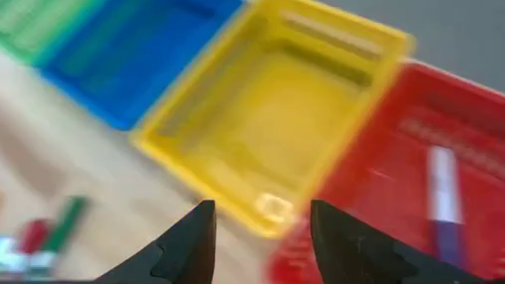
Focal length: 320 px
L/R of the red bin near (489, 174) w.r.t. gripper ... Right
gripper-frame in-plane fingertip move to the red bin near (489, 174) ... 0.154 metres right / 0.028 metres down
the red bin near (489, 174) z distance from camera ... 0.204 metres
